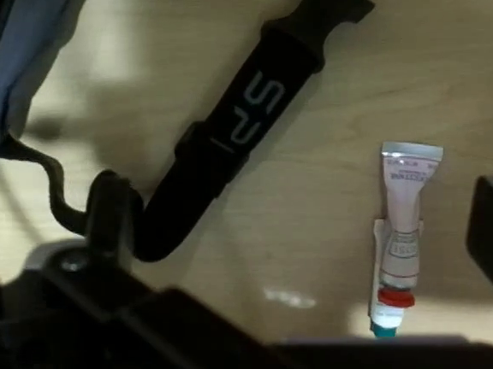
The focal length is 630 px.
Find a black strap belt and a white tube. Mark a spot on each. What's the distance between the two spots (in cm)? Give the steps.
Black strap belt: pixel (222, 137), depth ≈ 28.9 cm
White tube: pixel (409, 158), depth ≈ 30.1 cm
Gap in the image plane ≈ 9.1 cm
Depth gap = 30.1 − 28.9 = 1.2 cm
Distance = √(gap in the image plane² + depth gap²) = √(9.1² + 1.2²) = 9.2 cm
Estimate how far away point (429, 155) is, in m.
0.301
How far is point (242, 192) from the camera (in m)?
0.318
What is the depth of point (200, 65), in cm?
29.2
